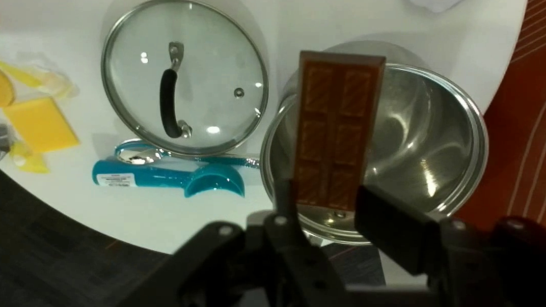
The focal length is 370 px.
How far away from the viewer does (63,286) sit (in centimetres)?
177.8

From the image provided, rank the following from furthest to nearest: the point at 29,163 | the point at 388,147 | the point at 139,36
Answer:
the point at 29,163
the point at 388,147
the point at 139,36

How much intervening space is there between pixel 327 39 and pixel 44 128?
1.100 feet

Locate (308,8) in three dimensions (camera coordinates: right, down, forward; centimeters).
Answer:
(3.2, -12.9, 33.8)

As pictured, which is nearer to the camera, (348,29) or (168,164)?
(348,29)

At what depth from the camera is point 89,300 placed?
1826 millimetres

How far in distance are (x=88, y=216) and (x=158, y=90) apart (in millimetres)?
229

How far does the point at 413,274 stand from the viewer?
4.16 inches

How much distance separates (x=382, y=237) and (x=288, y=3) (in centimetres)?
25.9

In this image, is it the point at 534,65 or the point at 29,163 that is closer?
the point at 534,65

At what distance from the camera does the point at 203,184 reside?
426 millimetres

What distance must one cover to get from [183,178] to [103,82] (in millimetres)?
133

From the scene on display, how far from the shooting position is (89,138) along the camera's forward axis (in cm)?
43.0

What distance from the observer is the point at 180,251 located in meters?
0.107

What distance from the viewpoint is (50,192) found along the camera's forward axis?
481 millimetres

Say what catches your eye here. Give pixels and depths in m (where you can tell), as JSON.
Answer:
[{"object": "glass lid", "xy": [213, 75]}, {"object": "pot", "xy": [442, 115], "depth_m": 0.357}, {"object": "chocolate bar", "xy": [335, 126], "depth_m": 0.164}]

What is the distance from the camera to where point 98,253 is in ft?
5.357

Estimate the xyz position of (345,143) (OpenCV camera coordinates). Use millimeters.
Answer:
(31, -4, 166)
